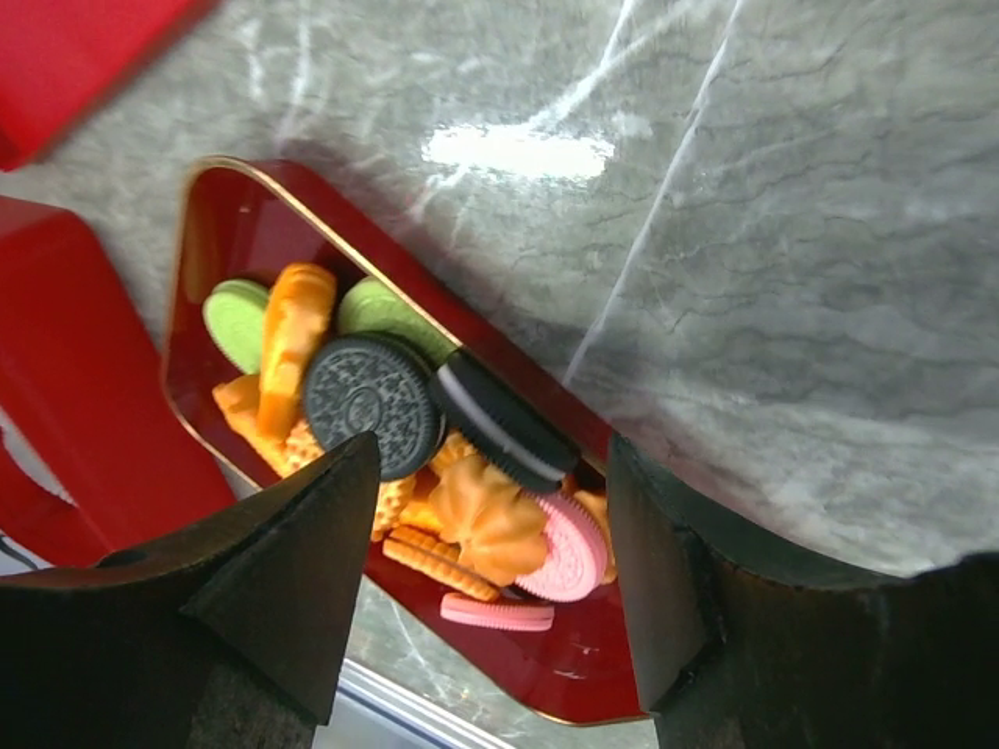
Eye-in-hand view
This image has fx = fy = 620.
Q1. hmm, the pink cookie seen at x=573, y=568... left of my hand or right?
A1. Right.

Q2. Determine whether the gripper is lined up with the orange cookie seen at x=303, y=295 to a tolerance of 4 centimetres.
A2. No.

Q3. Going 10 centimetres along the direction the fingers point: short of the orange cookie seen at x=303, y=295 still?
A3. No.

Q4. How far from the tips of my gripper is the tray seen at x=258, y=217 in cm?
A4. Roughly 11.3 centimetres.

